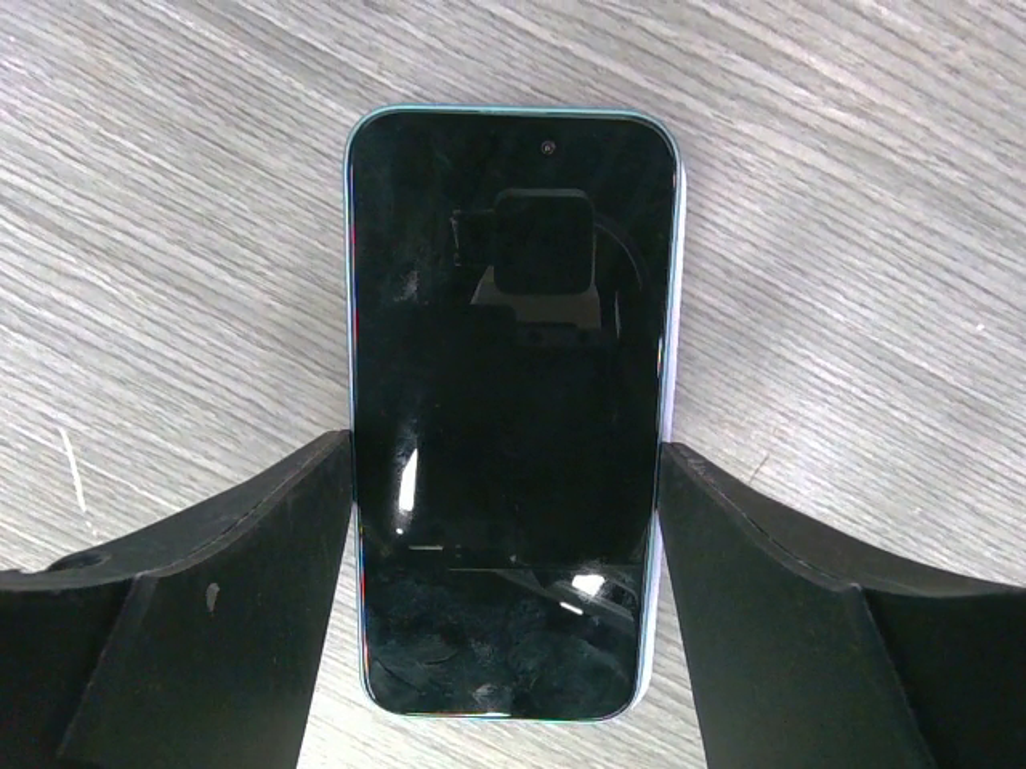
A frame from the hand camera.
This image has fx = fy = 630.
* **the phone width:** 8 centimetres.
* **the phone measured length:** 15 centimetres.
